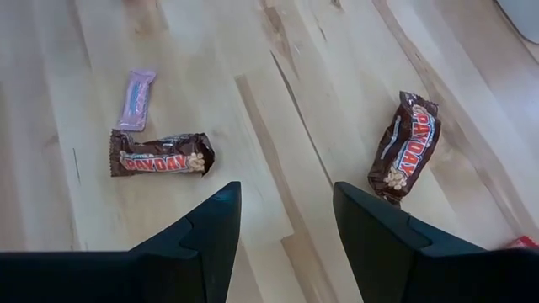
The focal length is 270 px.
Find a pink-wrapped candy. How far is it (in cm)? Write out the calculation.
Position in the image: (131, 121)
Endpoints: (126, 97), (147, 103)
Apparent span = √((147 - 126)² + (103 - 97)²) = 22 px
Physical span ≈ 2.1 cm
Depth = focal length × physical span / apparent span = 270 × 2.1 / 22 = 25.8 cm
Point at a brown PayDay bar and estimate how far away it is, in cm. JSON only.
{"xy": [408, 141], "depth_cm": 21.7}
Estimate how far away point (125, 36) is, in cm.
28.1
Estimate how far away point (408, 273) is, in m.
0.063
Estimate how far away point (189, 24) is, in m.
0.281
